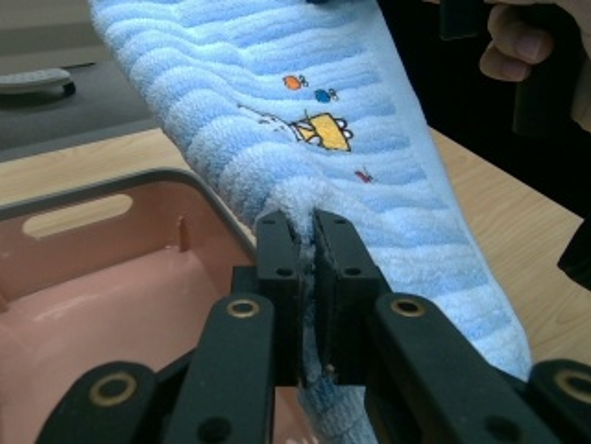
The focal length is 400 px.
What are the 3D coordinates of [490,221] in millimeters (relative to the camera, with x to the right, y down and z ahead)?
(223, -1, 484)

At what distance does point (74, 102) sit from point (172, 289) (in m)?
1.670

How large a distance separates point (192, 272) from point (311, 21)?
237mm

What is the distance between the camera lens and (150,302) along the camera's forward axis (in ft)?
1.082

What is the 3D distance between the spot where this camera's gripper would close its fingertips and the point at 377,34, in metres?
0.151

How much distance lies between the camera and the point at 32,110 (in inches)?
61.94

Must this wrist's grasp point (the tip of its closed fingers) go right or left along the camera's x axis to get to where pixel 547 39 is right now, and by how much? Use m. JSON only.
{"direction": "right", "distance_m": 0.122}

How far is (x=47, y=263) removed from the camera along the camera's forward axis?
12.27 inches

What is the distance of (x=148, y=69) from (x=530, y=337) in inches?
14.80

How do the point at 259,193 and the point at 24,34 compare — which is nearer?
the point at 259,193

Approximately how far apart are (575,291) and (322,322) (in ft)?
1.406

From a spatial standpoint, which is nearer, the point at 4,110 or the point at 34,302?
the point at 34,302

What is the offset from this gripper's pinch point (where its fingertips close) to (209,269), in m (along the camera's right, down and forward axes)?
(-0.076, 0.035, 0.239)

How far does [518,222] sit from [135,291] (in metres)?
0.428

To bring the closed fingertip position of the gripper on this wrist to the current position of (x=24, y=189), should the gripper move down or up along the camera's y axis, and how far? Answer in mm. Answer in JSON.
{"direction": "up", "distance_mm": 43}

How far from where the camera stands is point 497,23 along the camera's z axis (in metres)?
0.207

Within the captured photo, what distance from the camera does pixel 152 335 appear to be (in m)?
0.309

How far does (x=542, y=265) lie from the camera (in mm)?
441

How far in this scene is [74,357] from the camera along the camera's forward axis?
0.937 ft

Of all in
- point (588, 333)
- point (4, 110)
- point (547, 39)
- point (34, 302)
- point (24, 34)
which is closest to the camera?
point (547, 39)

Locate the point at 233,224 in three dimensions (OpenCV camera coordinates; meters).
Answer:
(-0.046, 0.002, 0.291)

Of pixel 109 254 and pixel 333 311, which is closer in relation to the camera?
pixel 333 311

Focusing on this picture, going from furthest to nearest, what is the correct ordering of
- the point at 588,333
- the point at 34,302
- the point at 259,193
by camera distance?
1. the point at 588,333
2. the point at 34,302
3. the point at 259,193

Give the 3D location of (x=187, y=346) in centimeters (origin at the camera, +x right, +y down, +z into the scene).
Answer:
(-8.5, 9.8, 30.7)

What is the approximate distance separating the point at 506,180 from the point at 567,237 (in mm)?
109

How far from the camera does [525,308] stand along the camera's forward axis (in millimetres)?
393

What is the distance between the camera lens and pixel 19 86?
1.534m
